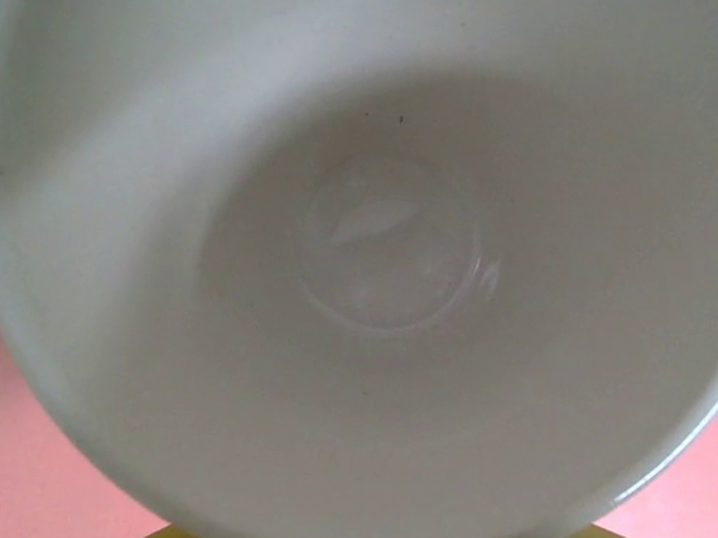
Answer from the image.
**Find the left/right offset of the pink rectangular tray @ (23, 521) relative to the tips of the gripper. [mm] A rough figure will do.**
Left: 117mm.

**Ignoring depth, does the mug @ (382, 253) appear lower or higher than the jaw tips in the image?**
Higher.

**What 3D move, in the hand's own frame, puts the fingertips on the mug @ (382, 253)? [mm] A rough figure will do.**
Right: 1mm, up: 18mm, forward: 63mm.

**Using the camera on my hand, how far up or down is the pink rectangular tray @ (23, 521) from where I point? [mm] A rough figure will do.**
Down: 77mm.

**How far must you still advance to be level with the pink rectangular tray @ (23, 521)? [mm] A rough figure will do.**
59mm.

